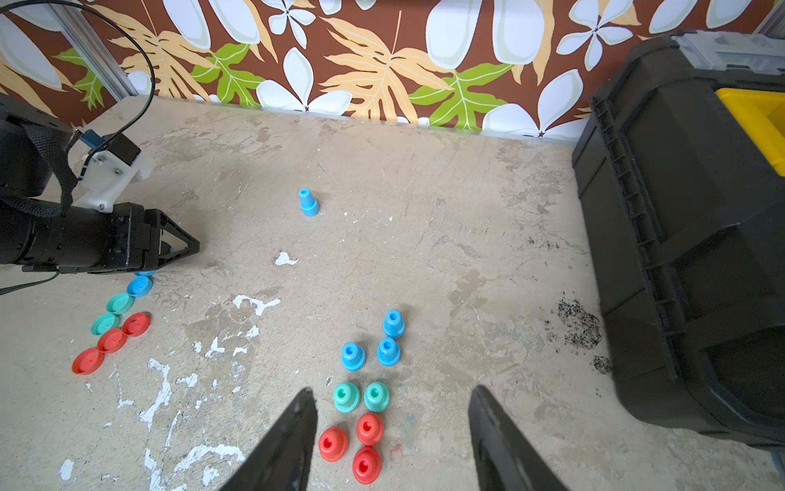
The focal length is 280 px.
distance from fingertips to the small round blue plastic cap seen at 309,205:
36.2 centimeters
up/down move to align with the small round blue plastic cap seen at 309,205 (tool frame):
5.0 centimeters down
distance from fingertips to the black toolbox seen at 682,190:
31.6 centimeters
